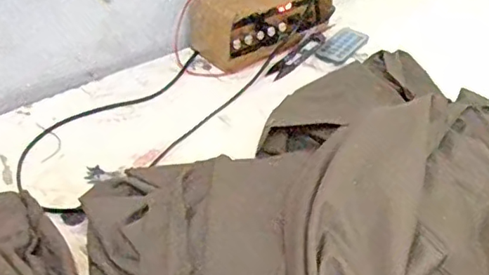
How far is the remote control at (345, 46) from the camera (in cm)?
71.4
